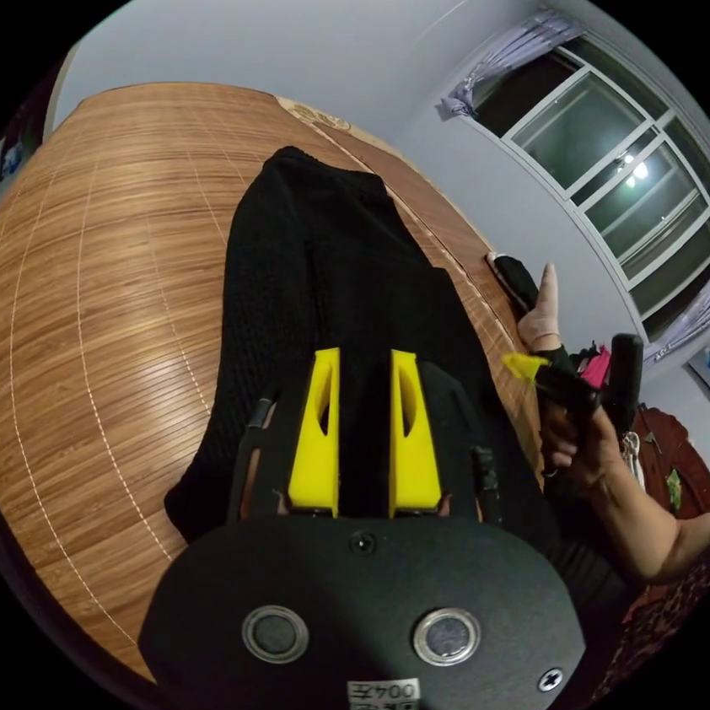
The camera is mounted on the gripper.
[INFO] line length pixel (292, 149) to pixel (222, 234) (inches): 9
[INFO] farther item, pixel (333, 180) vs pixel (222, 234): pixel (333, 180)
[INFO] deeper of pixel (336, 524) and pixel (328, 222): pixel (328, 222)
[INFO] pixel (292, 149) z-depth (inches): 12
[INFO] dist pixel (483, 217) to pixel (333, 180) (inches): 85
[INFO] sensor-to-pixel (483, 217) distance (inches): 70
